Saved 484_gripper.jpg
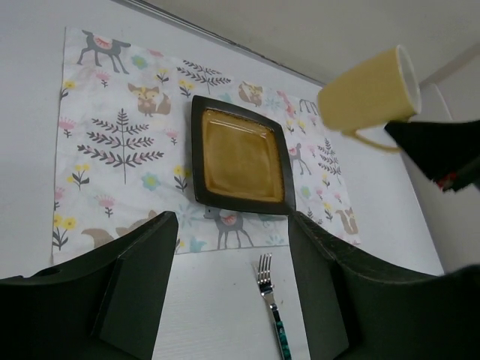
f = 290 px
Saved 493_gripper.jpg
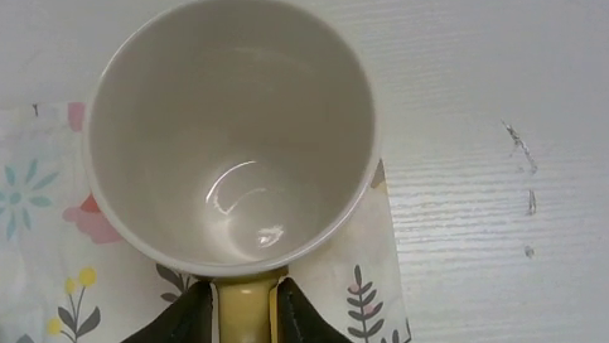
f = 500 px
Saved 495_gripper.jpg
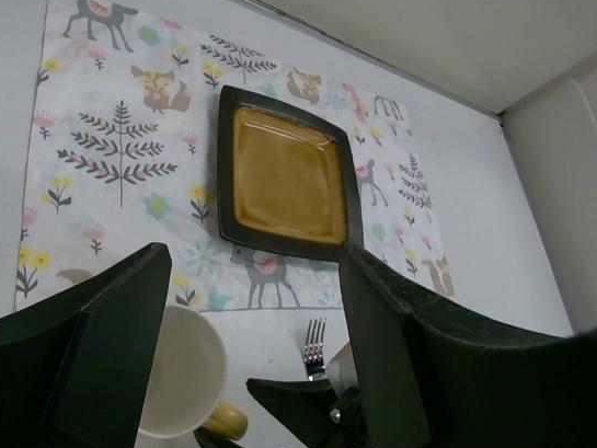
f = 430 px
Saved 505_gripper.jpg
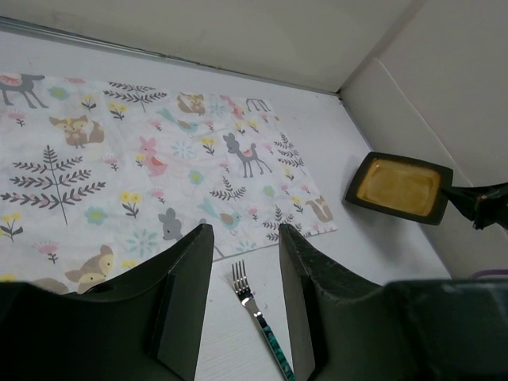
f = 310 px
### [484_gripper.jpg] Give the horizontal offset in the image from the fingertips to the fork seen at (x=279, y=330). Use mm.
60 millimeters right, roughly.

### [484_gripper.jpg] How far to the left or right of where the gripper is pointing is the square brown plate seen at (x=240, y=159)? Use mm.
Around 4 millimeters right.

